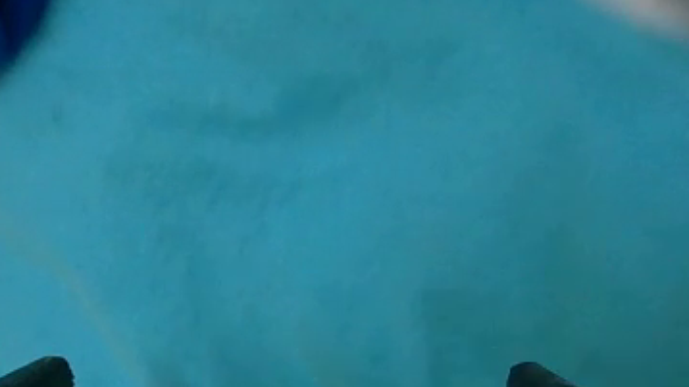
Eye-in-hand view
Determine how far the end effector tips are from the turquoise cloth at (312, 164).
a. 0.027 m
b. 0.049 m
b
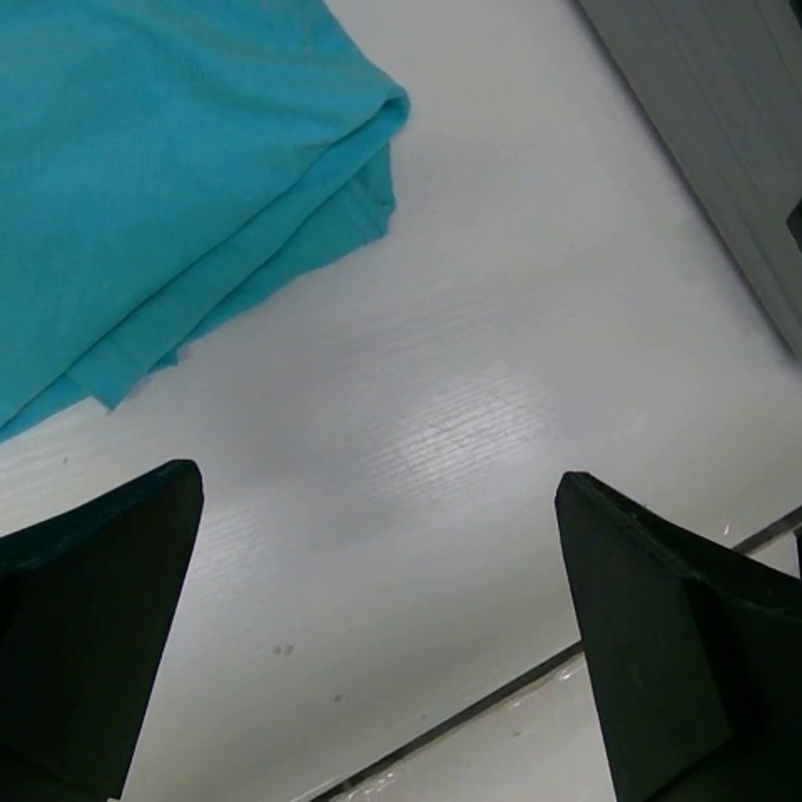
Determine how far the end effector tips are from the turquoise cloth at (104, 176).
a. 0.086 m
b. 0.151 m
b
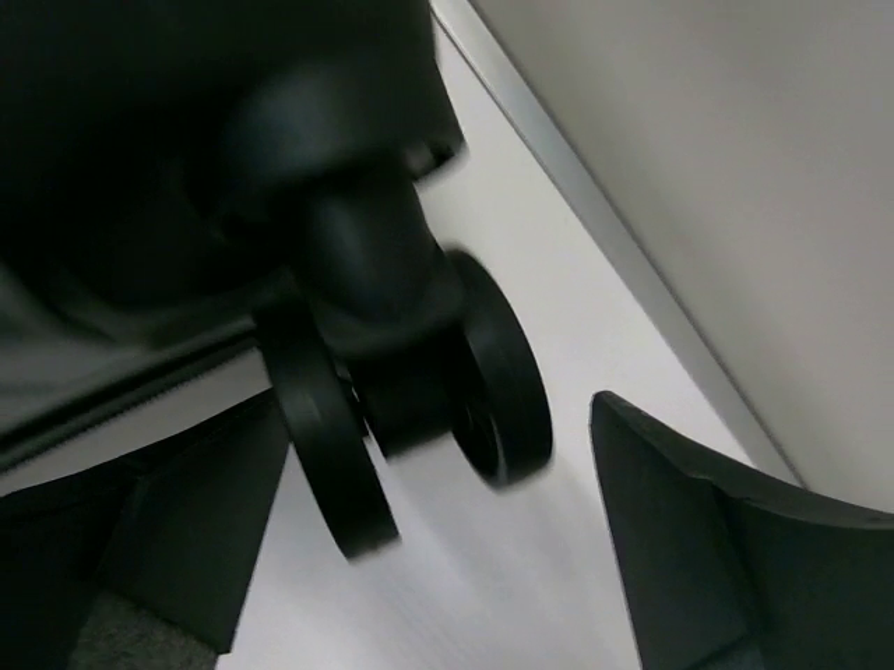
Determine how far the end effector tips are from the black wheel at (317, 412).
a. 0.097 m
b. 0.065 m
b
